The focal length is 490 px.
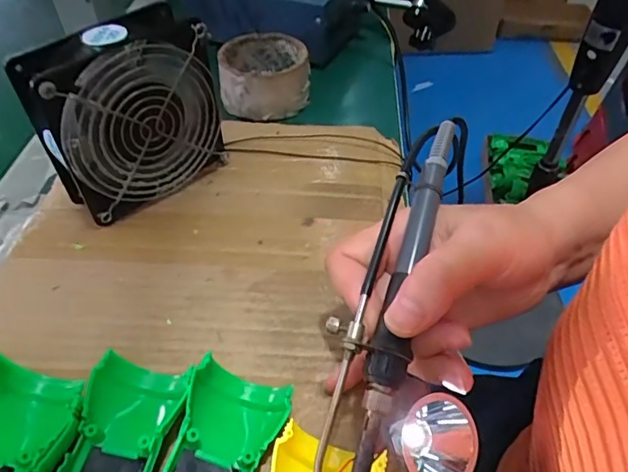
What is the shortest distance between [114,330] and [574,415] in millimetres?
257

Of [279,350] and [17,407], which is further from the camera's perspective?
[279,350]

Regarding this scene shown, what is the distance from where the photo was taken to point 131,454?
246 millimetres

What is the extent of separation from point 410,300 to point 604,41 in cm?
67.2

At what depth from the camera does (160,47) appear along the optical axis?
32.4 cm

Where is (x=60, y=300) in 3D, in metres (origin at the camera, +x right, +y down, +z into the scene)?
(-0.167, 0.042, 0.325)

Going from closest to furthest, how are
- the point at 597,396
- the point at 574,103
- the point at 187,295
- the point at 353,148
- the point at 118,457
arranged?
the point at 597,396 < the point at 118,457 < the point at 187,295 < the point at 353,148 < the point at 574,103

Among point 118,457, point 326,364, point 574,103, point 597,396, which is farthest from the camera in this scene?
point 574,103

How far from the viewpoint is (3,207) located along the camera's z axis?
0.40m

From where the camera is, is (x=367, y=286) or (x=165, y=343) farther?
(x=165, y=343)

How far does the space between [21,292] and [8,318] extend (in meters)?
0.02

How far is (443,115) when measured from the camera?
182.7cm

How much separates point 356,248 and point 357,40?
15.66 inches

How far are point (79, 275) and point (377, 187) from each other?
229mm

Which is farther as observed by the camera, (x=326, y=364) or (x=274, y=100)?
(x=274, y=100)

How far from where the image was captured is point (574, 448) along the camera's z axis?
0.721ft

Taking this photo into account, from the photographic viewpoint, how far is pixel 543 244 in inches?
10.09

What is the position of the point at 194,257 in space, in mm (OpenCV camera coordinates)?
(-84, 15, 350)

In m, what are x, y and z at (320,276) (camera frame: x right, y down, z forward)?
(0.004, 0.028, 0.336)

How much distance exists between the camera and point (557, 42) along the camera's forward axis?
6.591 ft

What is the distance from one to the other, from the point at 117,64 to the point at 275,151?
0.15 meters

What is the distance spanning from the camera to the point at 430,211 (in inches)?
10.00

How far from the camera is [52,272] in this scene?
1.114 ft
